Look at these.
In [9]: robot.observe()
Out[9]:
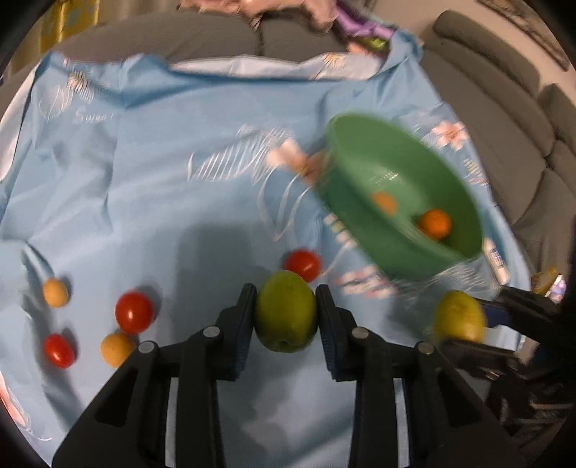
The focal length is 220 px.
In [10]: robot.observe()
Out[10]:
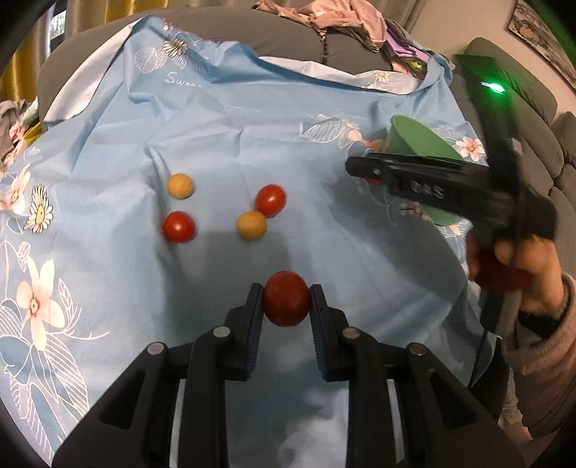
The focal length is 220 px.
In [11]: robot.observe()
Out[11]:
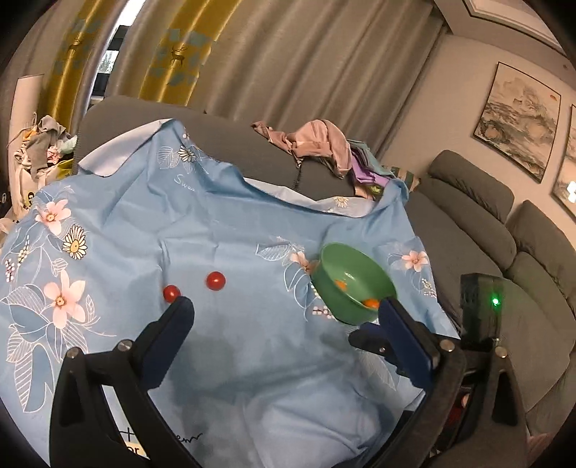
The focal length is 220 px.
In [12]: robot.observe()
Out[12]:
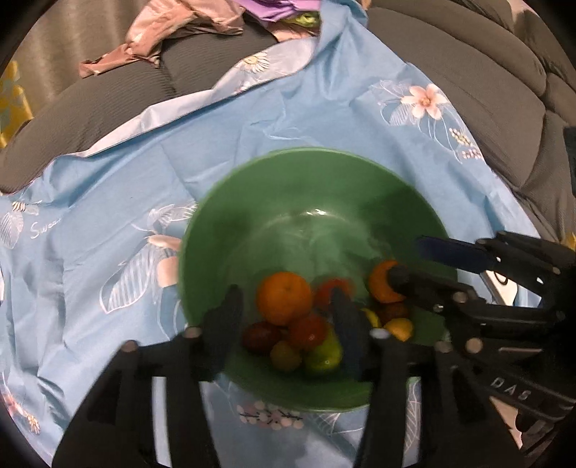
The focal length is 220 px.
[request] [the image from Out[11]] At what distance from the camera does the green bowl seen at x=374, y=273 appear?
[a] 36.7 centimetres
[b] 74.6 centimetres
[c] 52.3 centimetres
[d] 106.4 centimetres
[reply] [c] 52.3 centimetres
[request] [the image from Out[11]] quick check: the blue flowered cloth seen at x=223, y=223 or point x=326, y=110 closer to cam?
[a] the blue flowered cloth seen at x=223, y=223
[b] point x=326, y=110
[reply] [a] the blue flowered cloth seen at x=223, y=223
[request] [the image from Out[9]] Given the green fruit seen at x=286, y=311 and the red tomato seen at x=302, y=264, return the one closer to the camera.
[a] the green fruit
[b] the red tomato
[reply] [a] the green fruit
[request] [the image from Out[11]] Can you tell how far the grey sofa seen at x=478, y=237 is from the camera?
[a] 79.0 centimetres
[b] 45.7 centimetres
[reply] [a] 79.0 centimetres
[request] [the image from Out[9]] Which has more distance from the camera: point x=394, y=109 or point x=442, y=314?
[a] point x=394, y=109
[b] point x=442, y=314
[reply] [a] point x=394, y=109
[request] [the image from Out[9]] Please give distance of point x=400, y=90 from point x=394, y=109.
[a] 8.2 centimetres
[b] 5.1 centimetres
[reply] [a] 8.2 centimetres
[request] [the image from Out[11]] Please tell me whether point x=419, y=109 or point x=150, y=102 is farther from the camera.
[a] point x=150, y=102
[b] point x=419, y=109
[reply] [b] point x=419, y=109
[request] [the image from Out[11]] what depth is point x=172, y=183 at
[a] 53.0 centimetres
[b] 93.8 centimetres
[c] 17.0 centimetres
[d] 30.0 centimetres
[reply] [a] 53.0 centimetres
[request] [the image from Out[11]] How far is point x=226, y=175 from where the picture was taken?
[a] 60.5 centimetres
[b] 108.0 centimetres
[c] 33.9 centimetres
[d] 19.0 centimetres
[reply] [a] 60.5 centimetres
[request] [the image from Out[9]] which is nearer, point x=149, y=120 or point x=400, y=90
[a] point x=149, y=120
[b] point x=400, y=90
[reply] [a] point x=149, y=120
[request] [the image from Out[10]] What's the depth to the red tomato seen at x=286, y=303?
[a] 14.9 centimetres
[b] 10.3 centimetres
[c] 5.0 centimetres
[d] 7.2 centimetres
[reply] [b] 10.3 centimetres
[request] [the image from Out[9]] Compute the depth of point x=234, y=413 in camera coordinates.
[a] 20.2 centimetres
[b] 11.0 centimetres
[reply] [b] 11.0 centimetres
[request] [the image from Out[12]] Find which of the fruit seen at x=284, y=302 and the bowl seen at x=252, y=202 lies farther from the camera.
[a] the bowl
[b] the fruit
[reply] [a] the bowl
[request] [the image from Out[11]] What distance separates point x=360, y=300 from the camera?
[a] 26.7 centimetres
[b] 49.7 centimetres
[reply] [b] 49.7 centimetres
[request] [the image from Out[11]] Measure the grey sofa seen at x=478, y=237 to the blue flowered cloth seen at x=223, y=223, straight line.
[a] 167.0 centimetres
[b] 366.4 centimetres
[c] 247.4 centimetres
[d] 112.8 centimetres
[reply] [d] 112.8 centimetres
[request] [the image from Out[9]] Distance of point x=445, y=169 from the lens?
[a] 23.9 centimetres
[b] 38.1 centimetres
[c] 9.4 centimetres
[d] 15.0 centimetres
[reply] [a] 23.9 centimetres
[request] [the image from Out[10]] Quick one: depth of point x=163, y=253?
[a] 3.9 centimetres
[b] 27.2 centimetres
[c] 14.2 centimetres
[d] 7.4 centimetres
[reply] [c] 14.2 centimetres
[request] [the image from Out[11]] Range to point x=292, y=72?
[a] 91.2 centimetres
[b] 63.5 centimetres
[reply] [a] 91.2 centimetres
